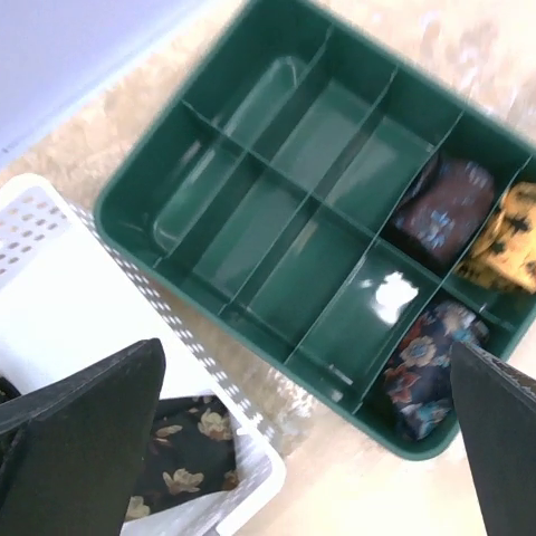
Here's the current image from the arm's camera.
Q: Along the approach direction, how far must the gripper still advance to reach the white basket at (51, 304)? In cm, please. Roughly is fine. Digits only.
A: 18
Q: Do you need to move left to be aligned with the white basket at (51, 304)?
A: yes
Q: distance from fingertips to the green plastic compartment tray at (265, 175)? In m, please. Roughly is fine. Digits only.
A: 0.30
